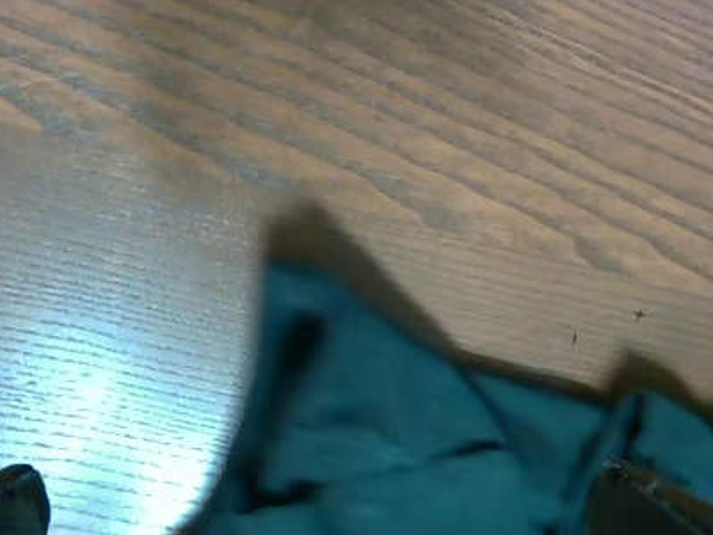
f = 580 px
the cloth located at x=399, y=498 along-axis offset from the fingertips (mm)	129
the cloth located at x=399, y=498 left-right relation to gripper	right
